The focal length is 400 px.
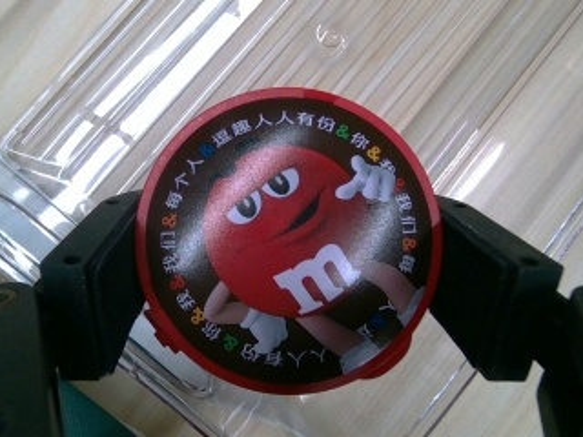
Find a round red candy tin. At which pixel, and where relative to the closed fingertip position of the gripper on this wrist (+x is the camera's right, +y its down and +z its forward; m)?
(288, 239), offset (0.000, 0.002, -0.030)

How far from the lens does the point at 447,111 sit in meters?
0.18

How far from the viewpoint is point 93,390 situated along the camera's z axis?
0.15 metres

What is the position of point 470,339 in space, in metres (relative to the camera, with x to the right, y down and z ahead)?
(0.036, 0.025, 0.084)

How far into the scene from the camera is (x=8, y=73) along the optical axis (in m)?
0.15

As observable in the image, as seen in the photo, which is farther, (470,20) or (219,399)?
(470,20)

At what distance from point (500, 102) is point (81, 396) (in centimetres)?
20.7

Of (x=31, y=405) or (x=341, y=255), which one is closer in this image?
(x=31, y=405)

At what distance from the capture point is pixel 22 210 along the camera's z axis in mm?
149

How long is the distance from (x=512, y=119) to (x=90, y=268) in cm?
18.4

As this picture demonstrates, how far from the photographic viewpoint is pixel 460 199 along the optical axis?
0.18 meters

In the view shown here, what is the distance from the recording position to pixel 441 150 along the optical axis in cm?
17.7

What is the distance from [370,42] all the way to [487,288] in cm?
13.2

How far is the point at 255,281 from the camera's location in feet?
0.27

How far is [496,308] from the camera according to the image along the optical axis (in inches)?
3.03

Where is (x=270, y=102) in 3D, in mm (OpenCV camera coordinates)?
(-5, -24, 83)

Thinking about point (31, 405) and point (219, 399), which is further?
point (219, 399)

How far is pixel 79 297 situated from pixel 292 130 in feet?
0.17
